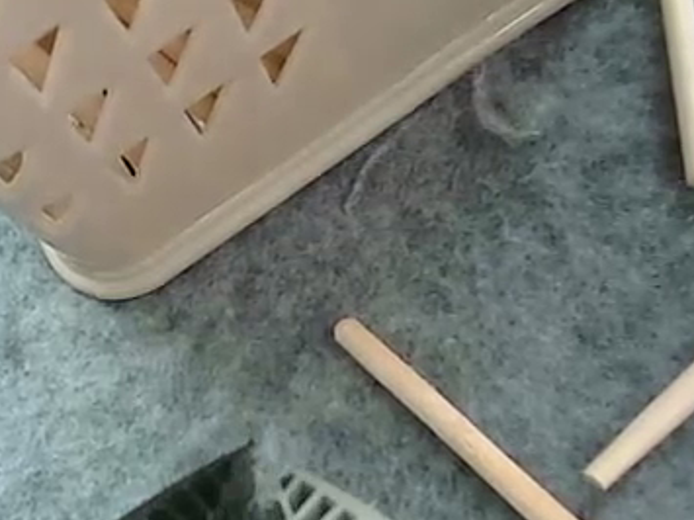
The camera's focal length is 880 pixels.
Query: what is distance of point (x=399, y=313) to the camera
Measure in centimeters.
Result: 16.5 cm
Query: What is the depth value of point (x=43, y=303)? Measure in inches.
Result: 7.2 in
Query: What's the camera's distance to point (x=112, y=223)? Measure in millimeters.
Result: 161 mm
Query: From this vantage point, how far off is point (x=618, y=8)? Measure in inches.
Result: 7.1 in
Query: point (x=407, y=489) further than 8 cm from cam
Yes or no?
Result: yes
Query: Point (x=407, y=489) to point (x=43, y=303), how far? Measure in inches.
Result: 3.4 in
